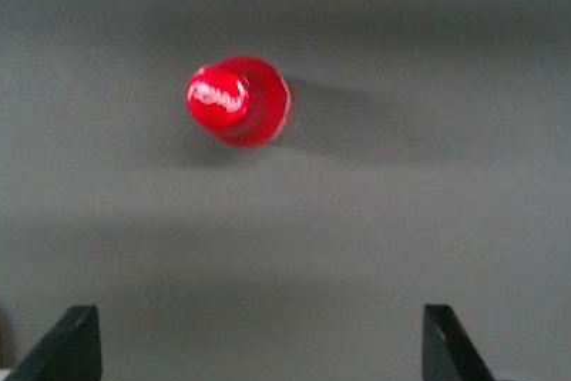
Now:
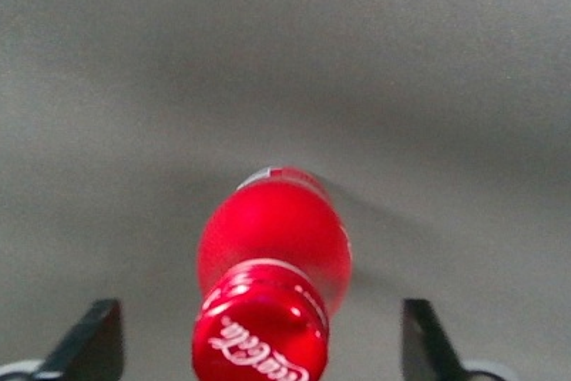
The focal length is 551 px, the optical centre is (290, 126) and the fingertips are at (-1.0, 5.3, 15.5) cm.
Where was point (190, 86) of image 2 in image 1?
[180, 35]
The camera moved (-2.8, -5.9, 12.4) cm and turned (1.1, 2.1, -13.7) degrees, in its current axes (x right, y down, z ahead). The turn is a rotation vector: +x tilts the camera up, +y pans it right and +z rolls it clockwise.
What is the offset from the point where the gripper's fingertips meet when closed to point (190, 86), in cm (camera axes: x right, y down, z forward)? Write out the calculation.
In image 1: (180, 35)
Lens distortion: small
Corrected for the turn = (180, 35) rotated by (-1.1, -2.1, 13.7) degrees = (183, 19)
Parallax in y = 19 − 86 = -67 px
Pixels from centre = 19 − 126 = -107 px
Depth = (focal length × move down − pixels from centre × move ahead) ÷ parallax = (551 × (-5.9) − (-107) × 12.4) ÷ (-67) = (-3250.9 − (-1326.8)) ÷ (-67) = -1924.1 ÷ (-67) = 28.7 cm
Right of the camera = (x − centre x) × depth ÷ focal length = (190 − 290) × 28.7 ÷ 551 = -5.2 cm
Down from the camera = (y − centre y) × depth ÷ focal length = (86 − 126) × 28.7 ÷ 551 = -2.1 cm
From the fingertips = (right, down, depth) − fingertips = (-5.2, -2.1, 28.7) − (-1.0, 5.3, 15.5) = (-4.2, -7.4, 13.2) cm
Between the fingers? no
